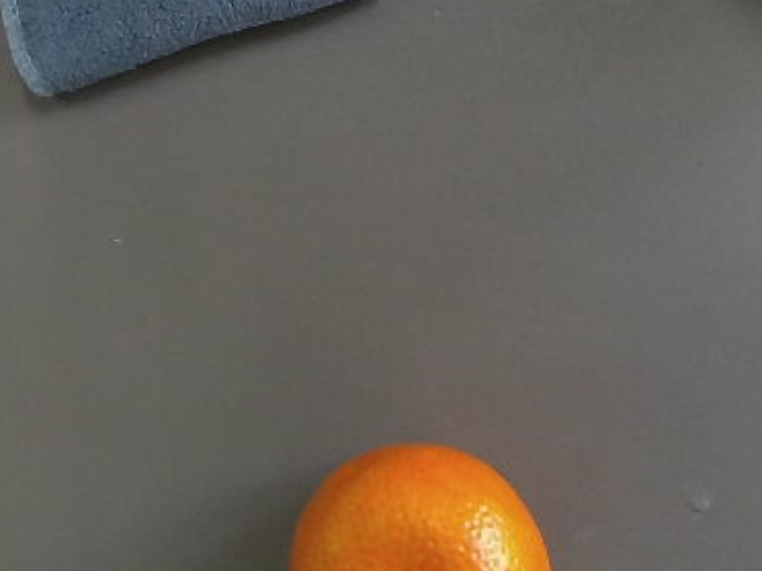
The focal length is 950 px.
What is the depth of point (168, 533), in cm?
29.7
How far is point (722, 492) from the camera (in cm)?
28.0
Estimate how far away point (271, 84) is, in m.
0.315
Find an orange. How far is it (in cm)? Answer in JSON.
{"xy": [418, 561], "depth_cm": 23.5}
